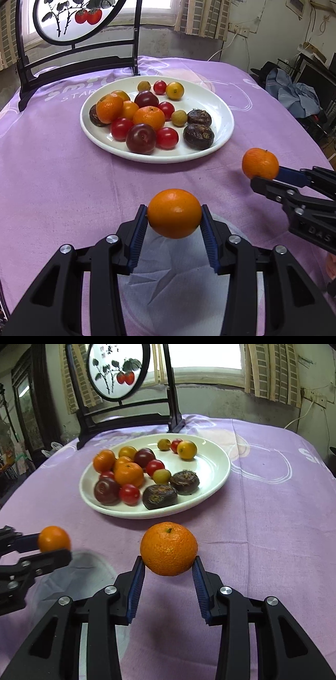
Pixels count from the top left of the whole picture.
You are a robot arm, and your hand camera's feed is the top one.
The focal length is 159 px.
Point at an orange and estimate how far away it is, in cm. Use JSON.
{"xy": [174, 213], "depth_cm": 9.9}
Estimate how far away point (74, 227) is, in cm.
14.3
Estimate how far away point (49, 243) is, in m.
0.124
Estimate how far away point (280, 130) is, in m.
0.305
